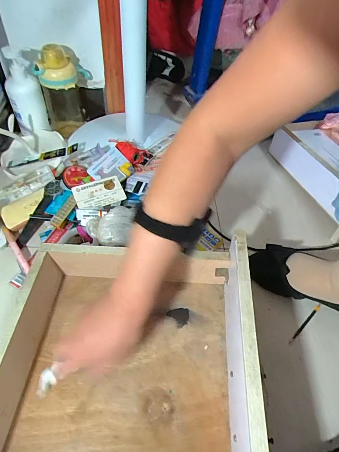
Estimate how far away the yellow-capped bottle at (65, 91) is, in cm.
68.1
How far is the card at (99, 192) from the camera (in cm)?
53.2
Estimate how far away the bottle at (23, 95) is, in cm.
65.7
